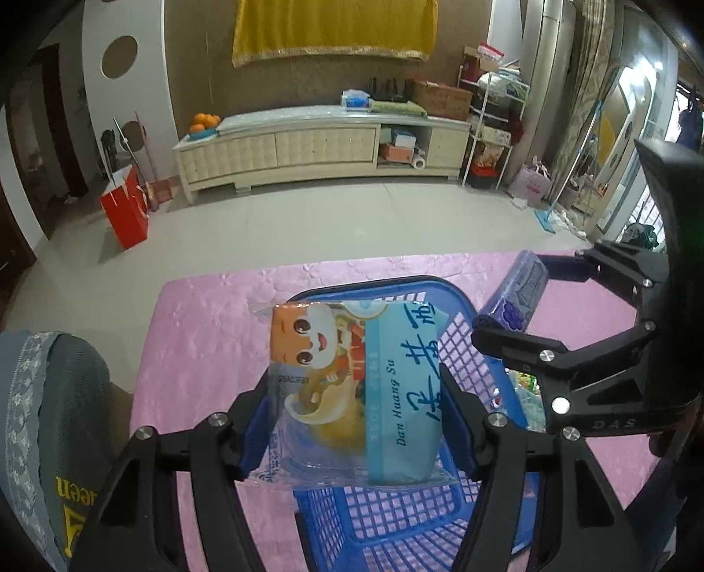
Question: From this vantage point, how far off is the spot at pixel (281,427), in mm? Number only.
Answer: 84

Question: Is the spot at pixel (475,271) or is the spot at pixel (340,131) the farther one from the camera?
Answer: spot at pixel (340,131)

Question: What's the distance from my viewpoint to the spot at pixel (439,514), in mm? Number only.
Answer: 190

